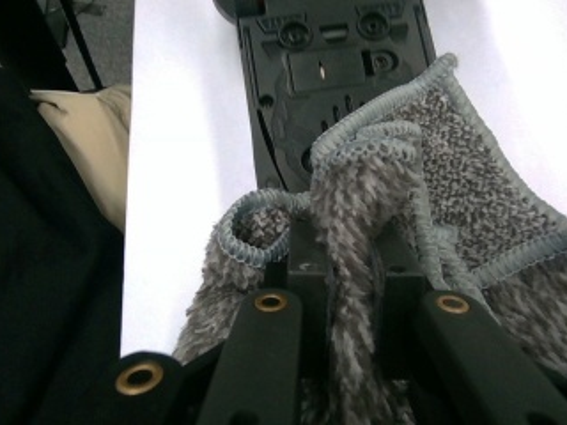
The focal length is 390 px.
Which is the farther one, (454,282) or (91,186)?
(91,186)

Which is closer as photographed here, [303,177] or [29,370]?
[303,177]

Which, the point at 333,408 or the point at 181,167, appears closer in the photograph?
the point at 333,408

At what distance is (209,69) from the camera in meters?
0.178

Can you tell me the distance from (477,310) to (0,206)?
252 mm

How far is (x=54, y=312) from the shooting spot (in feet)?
0.715

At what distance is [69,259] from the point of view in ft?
0.744

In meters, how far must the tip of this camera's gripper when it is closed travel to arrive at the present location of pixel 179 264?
0.064

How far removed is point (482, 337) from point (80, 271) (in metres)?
0.223

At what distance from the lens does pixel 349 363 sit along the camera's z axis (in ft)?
0.236

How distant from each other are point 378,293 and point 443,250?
3.4cm

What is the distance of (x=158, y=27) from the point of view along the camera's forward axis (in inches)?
7.48

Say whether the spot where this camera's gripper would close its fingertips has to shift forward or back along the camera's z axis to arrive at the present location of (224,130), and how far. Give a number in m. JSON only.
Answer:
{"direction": "forward", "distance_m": 0.054}

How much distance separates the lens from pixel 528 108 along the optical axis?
0.514 feet

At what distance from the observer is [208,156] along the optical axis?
0.162 m

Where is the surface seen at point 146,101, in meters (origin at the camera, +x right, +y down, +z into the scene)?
(-0.061, -0.050, 0.175)

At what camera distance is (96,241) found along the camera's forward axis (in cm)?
23.4

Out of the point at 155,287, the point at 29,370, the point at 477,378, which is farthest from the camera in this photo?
the point at 29,370

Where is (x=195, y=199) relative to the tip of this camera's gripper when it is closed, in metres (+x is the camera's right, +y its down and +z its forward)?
(-0.048, -0.012, 0.044)

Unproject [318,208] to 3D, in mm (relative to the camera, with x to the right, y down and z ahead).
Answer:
(8, -1, 86)

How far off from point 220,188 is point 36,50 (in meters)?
0.372

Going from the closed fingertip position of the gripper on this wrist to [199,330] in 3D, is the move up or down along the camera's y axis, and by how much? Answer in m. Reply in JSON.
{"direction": "down", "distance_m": 0.021}

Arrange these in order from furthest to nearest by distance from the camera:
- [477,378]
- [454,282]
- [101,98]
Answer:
[101,98], [454,282], [477,378]

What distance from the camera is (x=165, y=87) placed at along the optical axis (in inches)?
6.95

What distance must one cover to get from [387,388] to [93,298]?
0.201 m

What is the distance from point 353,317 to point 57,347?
0.204 meters

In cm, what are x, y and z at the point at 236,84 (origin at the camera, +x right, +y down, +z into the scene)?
(-2.1, -5.8, 17.4)
